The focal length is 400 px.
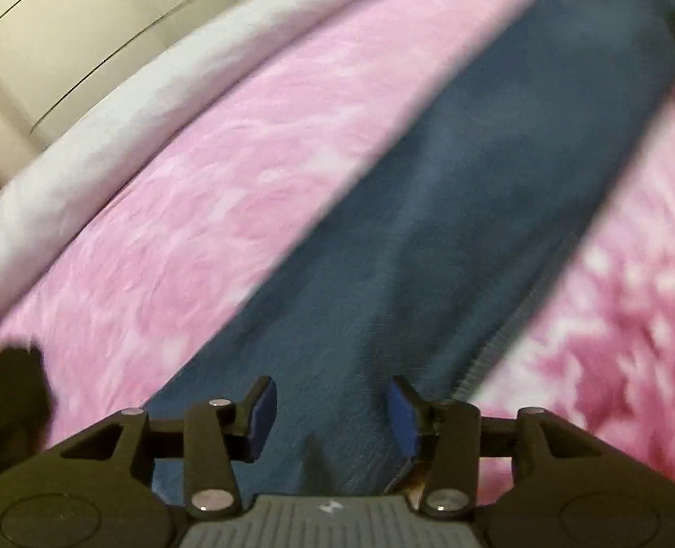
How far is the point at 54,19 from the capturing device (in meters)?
1.314

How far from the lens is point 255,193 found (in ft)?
1.271

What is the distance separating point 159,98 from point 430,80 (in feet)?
1.686

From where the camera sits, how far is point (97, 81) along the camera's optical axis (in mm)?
1613

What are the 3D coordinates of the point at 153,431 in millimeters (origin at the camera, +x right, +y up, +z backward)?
(-46, -39, -87)

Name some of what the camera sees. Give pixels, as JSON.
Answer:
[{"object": "jeans", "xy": [446, 204]}]

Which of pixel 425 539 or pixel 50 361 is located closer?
pixel 425 539

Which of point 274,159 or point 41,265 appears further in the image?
point 41,265

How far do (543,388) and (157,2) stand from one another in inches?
92.68

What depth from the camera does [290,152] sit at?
1.344 feet

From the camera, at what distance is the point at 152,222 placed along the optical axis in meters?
0.475

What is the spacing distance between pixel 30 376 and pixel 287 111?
450mm

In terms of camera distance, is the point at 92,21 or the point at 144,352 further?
the point at 92,21

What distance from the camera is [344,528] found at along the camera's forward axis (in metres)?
0.055

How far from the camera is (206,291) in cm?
31.7

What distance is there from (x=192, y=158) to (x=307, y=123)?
212 millimetres

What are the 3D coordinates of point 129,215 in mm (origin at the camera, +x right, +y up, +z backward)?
(-311, 91, -541)

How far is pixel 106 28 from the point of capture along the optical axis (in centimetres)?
152.2
